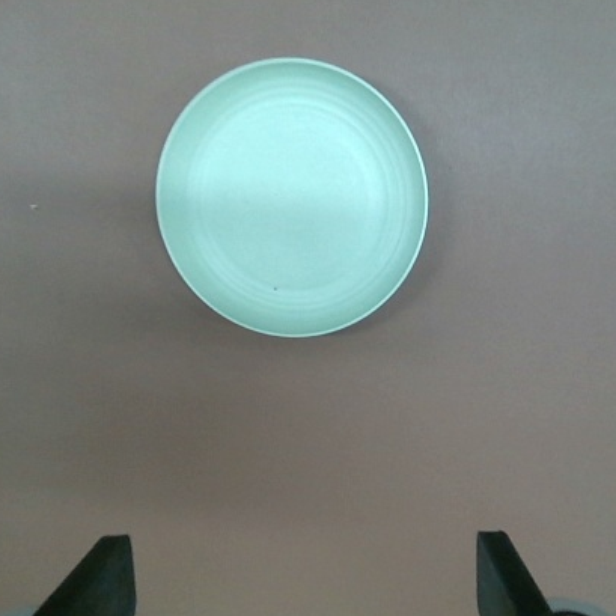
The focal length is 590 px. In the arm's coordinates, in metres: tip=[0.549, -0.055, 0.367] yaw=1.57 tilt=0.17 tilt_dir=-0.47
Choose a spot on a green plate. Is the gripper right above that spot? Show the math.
Green plate: at (292, 193)
Spot straight below the gripper: (358, 292)
Error right in the picture ≈ -0.056 m
Error up in the picture ≈ 0.083 m
Picture right, in the arm's axes = (cos(yaw), sin(yaw)) = (cos(1.57), sin(1.57)) = (0.001, 1.000)
Picture up, in the arm's axes = (-sin(yaw), cos(yaw)) = (-1.000, 0.001)
Move = error right × picture right + error up × picture up = -0.056 × (0.001, 1.000) + 0.083 × (-1.000, 0.001) = (-0.083, -0.056) m
Goal = tip + move = (0.549, -0.055) + (-0.083, -0.056) = (0.466, -0.111) m
Length of the move = √((-0.083)² + (-0.056)²) = 0.100 m
Lined up (within 0.02 m)? 0.100 ≥ 0.02, so no
